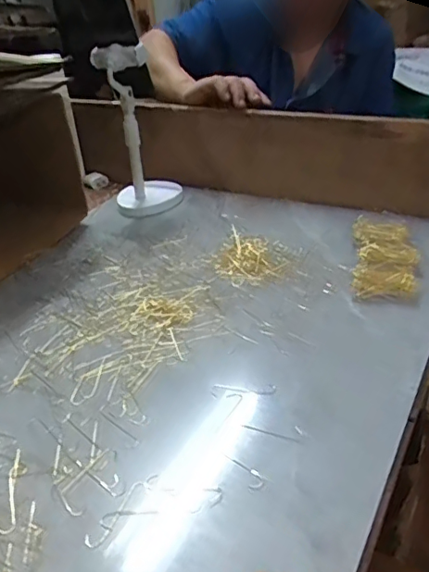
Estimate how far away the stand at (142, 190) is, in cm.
87.5
